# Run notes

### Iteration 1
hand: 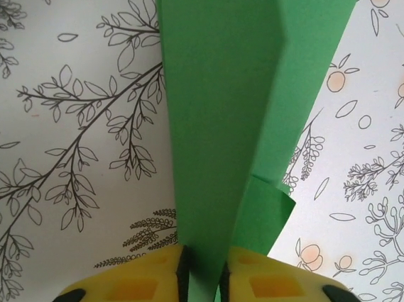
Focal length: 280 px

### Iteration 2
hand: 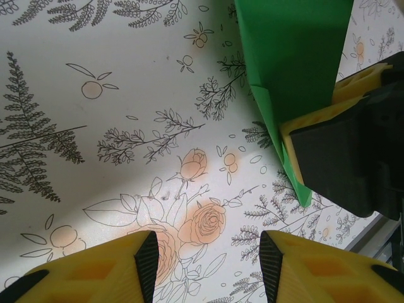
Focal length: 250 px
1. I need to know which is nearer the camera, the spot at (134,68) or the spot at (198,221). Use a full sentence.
From the camera's viewpoint, the closer of the spot at (134,68) and the spot at (198,221) is the spot at (134,68).
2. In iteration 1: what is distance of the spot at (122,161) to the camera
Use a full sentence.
By my estimate, the spot at (122,161) is 94 mm from the camera.
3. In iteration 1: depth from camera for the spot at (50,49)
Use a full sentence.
From where the picture was taken, the spot at (50,49) is about 83 mm away.
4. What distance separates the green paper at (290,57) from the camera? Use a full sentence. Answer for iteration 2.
Along the camera's viewing axis, the green paper at (290,57) is 140 mm out.
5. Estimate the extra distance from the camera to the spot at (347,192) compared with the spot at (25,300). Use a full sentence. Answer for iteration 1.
Depth-wise, the spot at (347,192) exceeds the spot at (25,300) by 28 mm.
